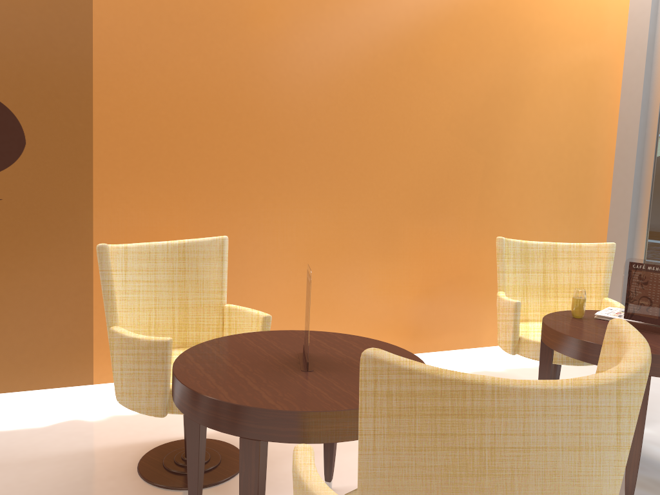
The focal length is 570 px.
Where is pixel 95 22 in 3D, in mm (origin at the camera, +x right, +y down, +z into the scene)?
(-1259, -1207, 3063)

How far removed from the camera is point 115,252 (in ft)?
8.21

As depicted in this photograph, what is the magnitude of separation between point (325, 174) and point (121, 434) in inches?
76.1

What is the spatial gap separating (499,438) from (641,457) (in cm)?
245

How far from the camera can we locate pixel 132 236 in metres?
3.27

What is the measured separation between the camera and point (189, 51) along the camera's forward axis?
10.8 feet

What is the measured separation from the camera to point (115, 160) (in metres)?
3.19

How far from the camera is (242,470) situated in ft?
5.27

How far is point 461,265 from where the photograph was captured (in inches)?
167

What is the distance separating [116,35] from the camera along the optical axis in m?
3.11

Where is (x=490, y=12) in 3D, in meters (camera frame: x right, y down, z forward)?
(1.15, -1.68, 4.09)

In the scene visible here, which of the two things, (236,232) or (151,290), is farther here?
(236,232)

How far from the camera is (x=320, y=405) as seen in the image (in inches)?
63.5

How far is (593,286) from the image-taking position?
361 centimetres

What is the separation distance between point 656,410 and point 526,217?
1.61m

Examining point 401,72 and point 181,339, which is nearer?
point 181,339

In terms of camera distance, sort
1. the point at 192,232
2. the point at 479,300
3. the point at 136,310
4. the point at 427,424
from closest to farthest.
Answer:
1. the point at 427,424
2. the point at 136,310
3. the point at 192,232
4. the point at 479,300

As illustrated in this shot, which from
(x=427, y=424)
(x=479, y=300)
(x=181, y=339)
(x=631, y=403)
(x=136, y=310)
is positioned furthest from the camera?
(x=479, y=300)

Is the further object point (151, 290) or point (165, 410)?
point (151, 290)

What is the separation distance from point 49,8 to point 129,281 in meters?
1.54

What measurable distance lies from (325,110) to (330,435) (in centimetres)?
251

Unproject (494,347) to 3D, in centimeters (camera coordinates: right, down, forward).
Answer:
(132, 80, 461)

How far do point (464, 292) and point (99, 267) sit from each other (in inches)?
109
